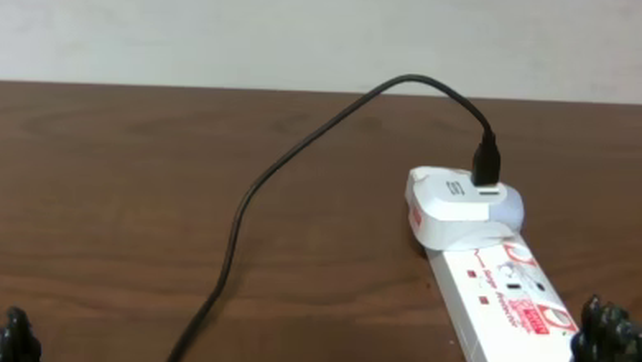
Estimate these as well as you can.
Guess how far the white adapter at x=460, y=201 is from the lens.
33.7 centimetres

how far between the white adapter at x=460, y=201 and point x=469, y=344
8.6 centimetres

Would point x=544, y=78 be farther from the viewpoint than point x=469, y=344? True or false?
True

whats closer to the camera point x=173, y=344 or point x=596, y=0
Point x=173, y=344

Is point x=76, y=7 or is point x=267, y=315 the farther one from the camera?
Point x=76, y=7

How far back from the lens is point x=139, y=104?
56.2 centimetres

what is distance between point x=544, y=78 and point x=267, y=315
47.0 centimetres

